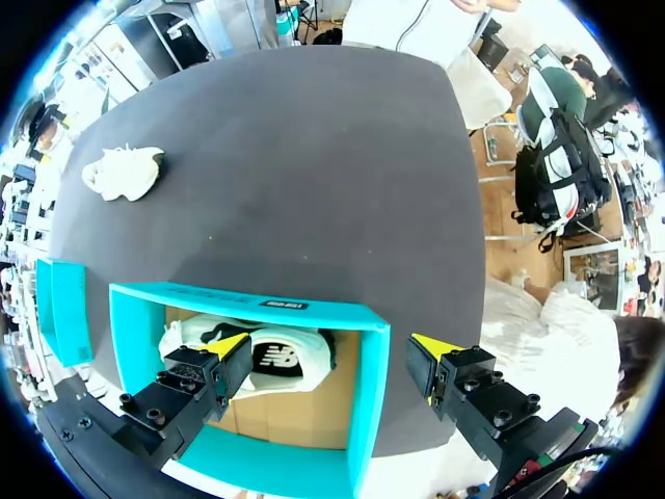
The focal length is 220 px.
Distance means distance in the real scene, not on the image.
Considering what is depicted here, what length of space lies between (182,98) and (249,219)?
453 millimetres

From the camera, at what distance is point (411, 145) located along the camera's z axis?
0.358 m

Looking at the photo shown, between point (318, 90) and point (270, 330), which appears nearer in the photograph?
point (270, 330)

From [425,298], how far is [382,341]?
0.571 ft

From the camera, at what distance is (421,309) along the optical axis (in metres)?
0.328

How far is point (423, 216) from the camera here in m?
0.344

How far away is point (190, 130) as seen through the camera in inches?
14.23

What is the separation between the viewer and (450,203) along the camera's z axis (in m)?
0.347

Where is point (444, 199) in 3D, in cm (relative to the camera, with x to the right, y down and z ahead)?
(20.3, -9.9, 34.8)

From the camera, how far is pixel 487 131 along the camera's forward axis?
116.8 centimetres

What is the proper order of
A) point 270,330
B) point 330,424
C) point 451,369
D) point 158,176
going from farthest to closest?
point 158,176, point 330,424, point 270,330, point 451,369

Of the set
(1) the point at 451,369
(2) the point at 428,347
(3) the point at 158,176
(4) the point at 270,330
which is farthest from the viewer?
(3) the point at 158,176

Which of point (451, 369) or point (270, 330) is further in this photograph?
point (270, 330)

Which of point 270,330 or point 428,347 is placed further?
point 270,330

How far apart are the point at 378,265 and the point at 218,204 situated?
29.0cm

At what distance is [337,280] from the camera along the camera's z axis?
13.07 inches

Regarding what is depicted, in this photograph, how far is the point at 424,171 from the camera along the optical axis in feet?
1.156

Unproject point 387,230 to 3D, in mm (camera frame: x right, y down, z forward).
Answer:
(90, -39, 341)

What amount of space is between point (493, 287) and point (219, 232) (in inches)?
32.83

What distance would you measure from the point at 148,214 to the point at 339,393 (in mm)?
510

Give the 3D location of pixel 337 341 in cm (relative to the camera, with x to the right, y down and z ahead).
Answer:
(1.0, 13.4, 32.1)

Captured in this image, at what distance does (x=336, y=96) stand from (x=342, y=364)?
1.649 feet

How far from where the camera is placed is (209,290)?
0.311 metres
